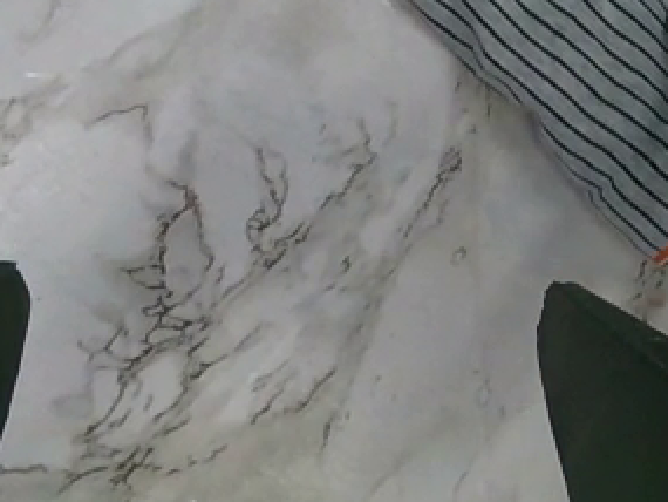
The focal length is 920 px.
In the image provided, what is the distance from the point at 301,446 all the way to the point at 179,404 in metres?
0.039

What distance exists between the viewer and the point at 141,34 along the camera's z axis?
0.261 m

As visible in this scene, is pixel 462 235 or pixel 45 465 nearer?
pixel 45 465

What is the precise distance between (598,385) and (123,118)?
0.179 metres

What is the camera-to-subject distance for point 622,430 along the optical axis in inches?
4.39

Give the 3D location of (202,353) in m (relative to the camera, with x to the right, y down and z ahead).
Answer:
(-0.039, 0.030, 0.271)

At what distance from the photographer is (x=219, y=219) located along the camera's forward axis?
26.9cm

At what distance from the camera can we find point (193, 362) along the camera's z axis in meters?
0.271

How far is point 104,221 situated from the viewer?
262mm

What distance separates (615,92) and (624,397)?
0.181 meters

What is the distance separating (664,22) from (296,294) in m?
0.137

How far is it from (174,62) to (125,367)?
0.090 metres

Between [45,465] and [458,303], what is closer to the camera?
[45,465]

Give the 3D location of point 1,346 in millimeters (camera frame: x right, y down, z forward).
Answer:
(-51, 14, 139)

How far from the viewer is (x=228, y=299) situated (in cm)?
27.1

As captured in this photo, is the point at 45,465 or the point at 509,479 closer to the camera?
the point at 45,465

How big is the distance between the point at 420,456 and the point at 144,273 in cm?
10.1

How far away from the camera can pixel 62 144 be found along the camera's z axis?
25.8 centimetres

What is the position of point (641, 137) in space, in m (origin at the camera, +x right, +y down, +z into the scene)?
(0.092, -0.034, 0.277)

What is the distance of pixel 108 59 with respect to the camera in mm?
259

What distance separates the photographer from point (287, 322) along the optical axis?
275mm
